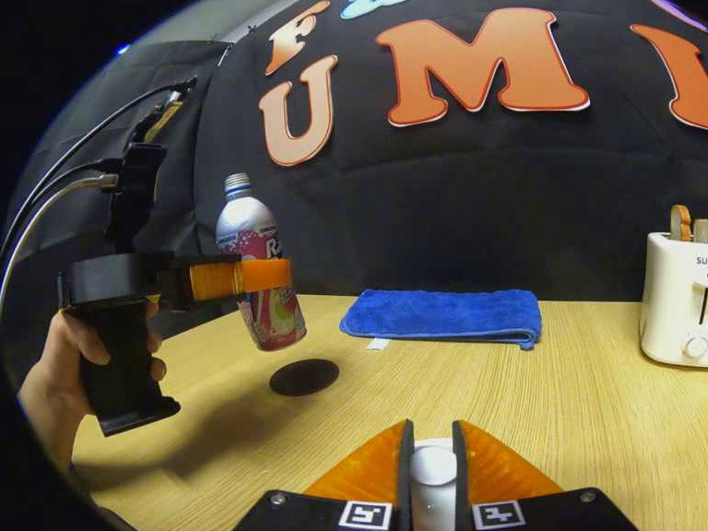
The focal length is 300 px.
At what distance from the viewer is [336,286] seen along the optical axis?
0.71 meters

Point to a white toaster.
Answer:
(690, 299)

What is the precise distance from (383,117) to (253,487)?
0.64 m

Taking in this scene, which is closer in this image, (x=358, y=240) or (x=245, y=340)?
(x=245, y=340)

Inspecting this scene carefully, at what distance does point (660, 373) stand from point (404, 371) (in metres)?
0.31

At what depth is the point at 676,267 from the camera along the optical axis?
0.504ft

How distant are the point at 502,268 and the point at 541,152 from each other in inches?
9.55

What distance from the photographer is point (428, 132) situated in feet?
1.52

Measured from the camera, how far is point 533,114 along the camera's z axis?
346 millimetres

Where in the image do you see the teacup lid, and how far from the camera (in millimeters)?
(434,475), 86 millimeters

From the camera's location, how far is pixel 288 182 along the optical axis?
2.276 feet

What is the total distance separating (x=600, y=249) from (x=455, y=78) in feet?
1.37

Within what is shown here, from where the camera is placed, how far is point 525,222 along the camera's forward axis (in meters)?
0.42

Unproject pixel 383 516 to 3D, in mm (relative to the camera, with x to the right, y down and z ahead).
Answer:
(2, 78, 52)

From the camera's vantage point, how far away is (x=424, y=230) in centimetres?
53.2

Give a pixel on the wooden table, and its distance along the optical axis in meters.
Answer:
(574,401), 0.181 meters

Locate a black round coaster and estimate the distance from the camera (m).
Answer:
[304,375], 0.357 m

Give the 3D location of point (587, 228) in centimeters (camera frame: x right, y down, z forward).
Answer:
(36.0, -8.2, 35.2)

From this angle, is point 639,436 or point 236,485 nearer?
point 639,436

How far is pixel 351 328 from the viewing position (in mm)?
484

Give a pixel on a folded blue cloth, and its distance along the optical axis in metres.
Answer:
[446,317], 0.432 metres

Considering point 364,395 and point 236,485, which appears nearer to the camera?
point 236,485
